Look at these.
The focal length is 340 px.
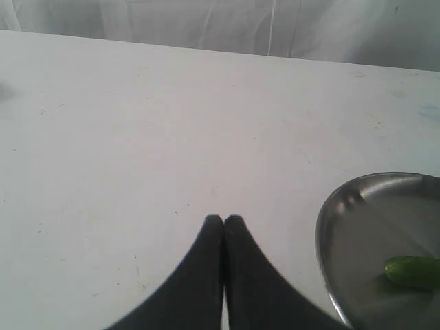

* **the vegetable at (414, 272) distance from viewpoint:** 28.2 cm
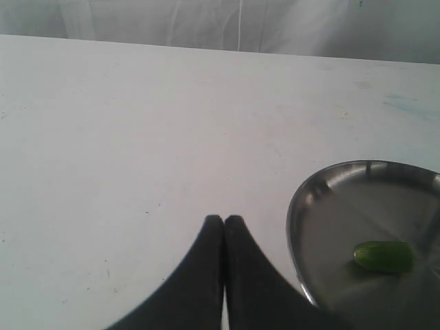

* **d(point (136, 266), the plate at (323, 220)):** 18.3 cm
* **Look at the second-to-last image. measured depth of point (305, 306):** 6.6 cm
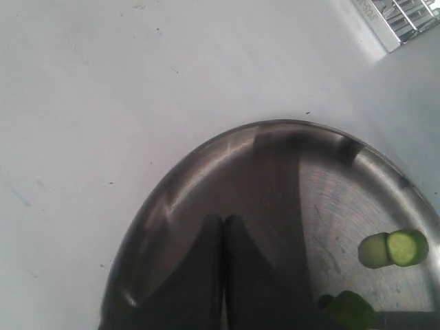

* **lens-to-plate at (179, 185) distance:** 20.3 cm
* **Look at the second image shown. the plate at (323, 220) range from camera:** 33.6 cm
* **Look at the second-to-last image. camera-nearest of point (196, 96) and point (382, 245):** Point (382, 245)
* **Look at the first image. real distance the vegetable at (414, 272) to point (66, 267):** 28.4 cm
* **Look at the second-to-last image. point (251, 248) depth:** 9.1 cm
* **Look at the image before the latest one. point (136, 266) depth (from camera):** 27.8 cm
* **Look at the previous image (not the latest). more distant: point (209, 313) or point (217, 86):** Point (217, 86)
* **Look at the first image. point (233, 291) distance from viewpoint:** 7.3 cm
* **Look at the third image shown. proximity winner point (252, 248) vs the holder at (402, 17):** Point (252, 248)
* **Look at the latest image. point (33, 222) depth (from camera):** 17.4 cm
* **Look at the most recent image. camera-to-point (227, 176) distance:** 21.7 cm
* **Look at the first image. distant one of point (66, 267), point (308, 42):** Point (308, 42)
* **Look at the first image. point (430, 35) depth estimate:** 68.2 cm
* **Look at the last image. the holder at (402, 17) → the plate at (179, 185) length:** 29.2 cm
